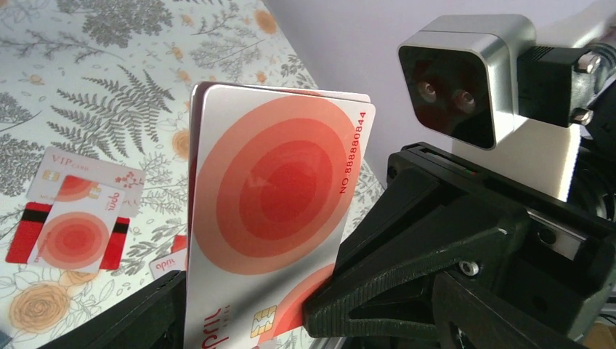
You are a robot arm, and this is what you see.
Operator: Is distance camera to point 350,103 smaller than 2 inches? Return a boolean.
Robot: false
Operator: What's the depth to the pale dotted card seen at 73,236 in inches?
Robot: 11.6 inches
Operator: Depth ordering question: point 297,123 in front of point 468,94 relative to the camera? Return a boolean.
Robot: true
